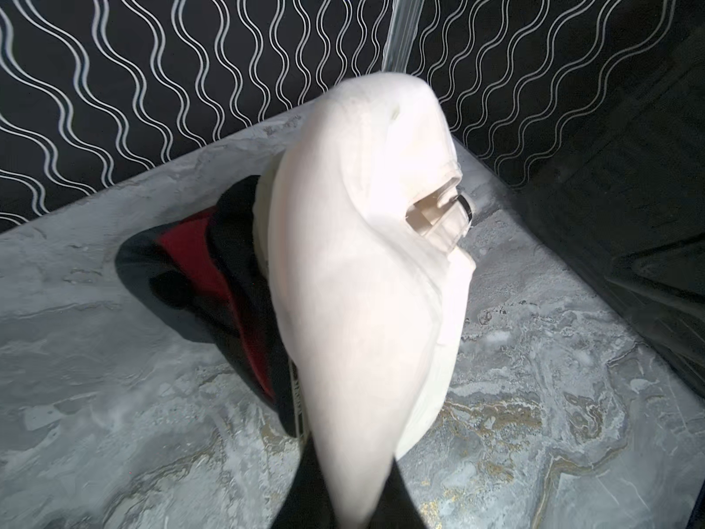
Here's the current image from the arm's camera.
Of point x=195, y=20 and point x=695, y=85, the one with the larger depth is point x=195, y=20.
Checking point x=341, y=62 against point x=156, y=203, the farther from the camera turns out to be point x=341, y=62.
Straight-line distance, point x=341, y=62 to point x=592, y=367: 57.1 centimeters.
Along the optical axis, point x=592, y=367 is offset behind point x=212, y=484 by 9.6 centimeters.
Point x=195, y=20 lies at a distance from point x=581, y=273 of about 58.5 centimeters.
The image puts point x=581, y=273 at a depth of 41.5 centimeters.
The 3D distance between point x=212, y=484 and point x=695, y=85 comes to 54.5 centimeters.
